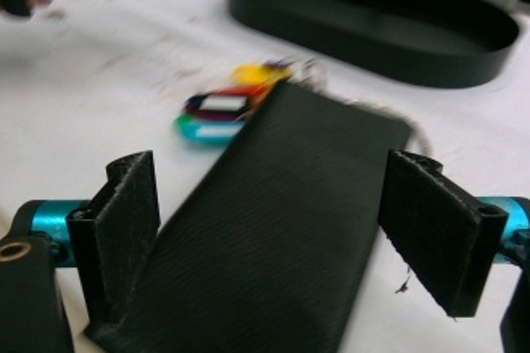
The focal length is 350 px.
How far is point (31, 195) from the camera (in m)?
0.207
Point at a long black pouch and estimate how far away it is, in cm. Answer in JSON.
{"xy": [232, 321], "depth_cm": 13.8}
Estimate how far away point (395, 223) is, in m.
0.101
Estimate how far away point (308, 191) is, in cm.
17.6
